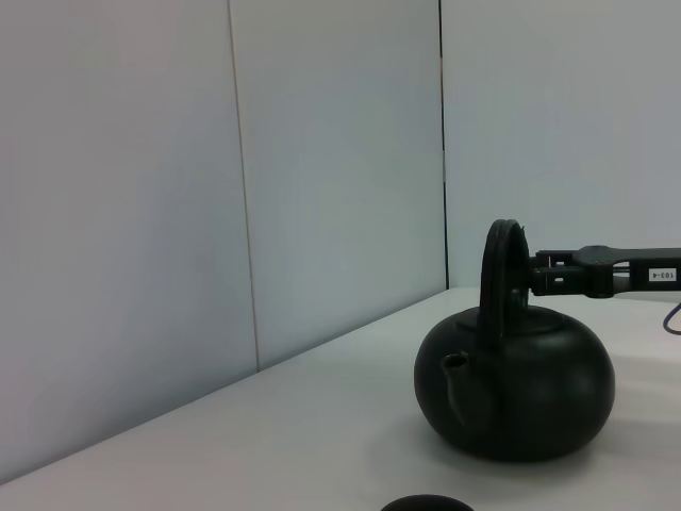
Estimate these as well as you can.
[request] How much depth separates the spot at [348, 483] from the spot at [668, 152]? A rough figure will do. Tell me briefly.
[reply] The spot at [668, 152] sits 349 mm further back.
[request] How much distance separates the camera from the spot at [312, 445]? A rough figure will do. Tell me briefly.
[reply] Maybe 476 mm.
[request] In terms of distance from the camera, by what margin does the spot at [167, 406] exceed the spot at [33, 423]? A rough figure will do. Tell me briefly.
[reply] It's 93 mm farther away.
